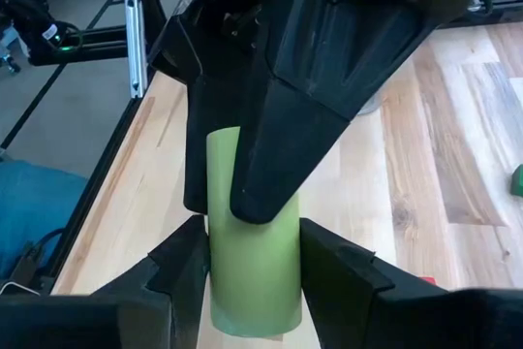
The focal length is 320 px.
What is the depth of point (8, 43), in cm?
244.6
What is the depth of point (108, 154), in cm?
41.2
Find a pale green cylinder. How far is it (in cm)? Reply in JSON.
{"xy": [254, 250], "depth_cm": 8.6}
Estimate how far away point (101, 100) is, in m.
1.875
